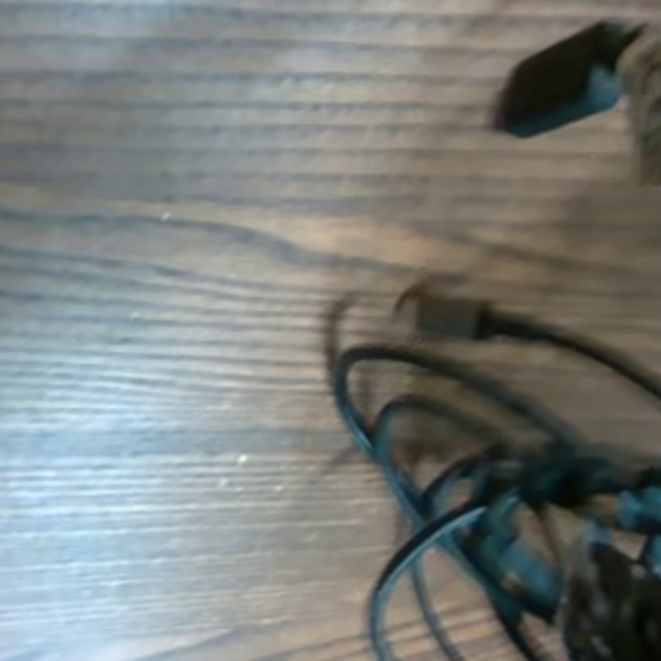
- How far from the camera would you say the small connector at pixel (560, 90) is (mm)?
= 214
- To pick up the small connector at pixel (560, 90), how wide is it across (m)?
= 0.023
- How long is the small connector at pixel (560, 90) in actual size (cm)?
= 3.7
